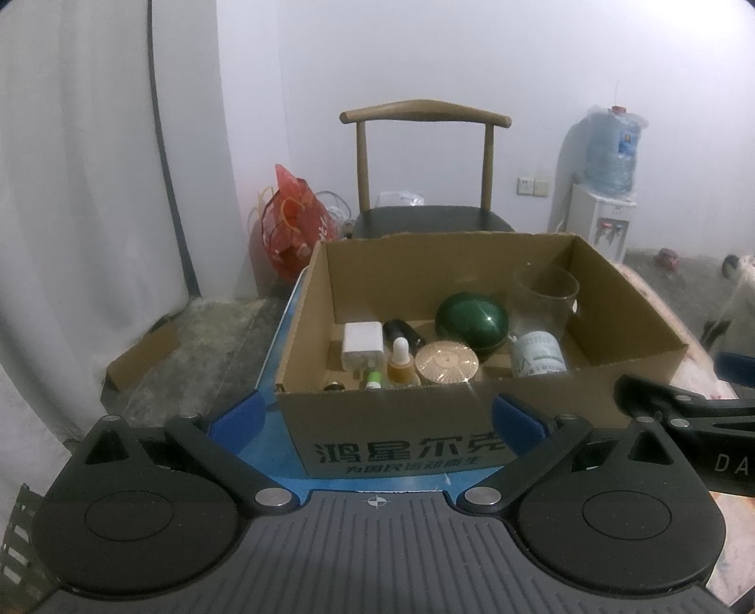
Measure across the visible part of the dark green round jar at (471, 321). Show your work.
True span ~ 7.8 cm
Edge pixels: (439, 305), (506, 338)
Span in the image = sqrt((506 - 439)**2 + (338 - 305)**2) = 75 px
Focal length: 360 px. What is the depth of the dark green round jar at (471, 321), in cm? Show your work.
Distance = focal length * true span / span in the image = 360 * 7.8 / 75 = 37.4 cm
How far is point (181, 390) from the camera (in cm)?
96.6
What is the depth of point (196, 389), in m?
0.97
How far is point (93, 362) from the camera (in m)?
0.86
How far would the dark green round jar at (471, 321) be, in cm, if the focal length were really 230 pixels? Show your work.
Distance = focal length * true span / span in the image = 230 * 7.8 / 75 = 23.9 cm
